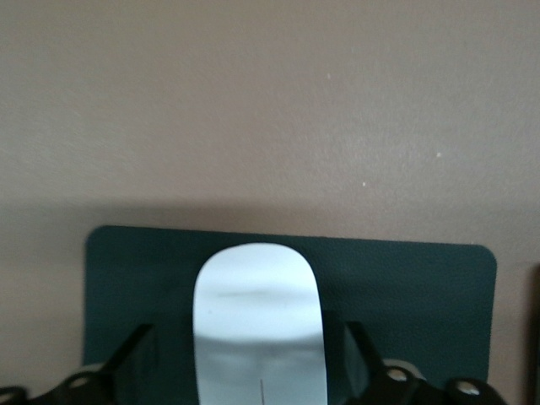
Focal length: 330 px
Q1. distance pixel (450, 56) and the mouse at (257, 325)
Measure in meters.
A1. Measured point to point, pixel (450, 56) and the mouse at (257, 325) are 0.158 meters apart.

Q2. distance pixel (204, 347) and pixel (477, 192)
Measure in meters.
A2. Measured point to point, pixel (204, 347) and pixel (477, 192) are 0.152 meters apart.

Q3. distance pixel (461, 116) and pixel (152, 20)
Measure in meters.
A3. Measured point to point, pixel (461, 116) and pixel (152, 20) are 0.156 meters apart.

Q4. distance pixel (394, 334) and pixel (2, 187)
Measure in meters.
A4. Measured point to point, pixel (394, 334) and pixel (2, 187) are 0.209 meters apart.

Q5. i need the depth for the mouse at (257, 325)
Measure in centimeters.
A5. The camera sees the mouse at (257, 325) at a depth of 15.4 centimeters.

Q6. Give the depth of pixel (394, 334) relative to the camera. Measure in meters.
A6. Along the camera's viewing axis, pixel (394, 334) is 0.166 meters out.

